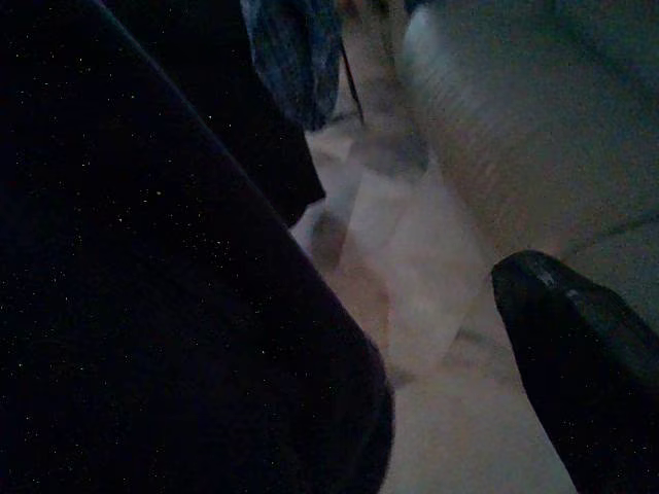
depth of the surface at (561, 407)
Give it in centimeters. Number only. 7
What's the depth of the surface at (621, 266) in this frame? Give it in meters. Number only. 0.35
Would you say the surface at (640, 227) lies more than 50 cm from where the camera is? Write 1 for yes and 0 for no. 0
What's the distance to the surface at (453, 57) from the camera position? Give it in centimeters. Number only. 57
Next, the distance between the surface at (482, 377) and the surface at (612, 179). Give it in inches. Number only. 18
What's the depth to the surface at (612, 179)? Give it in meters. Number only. 0.38
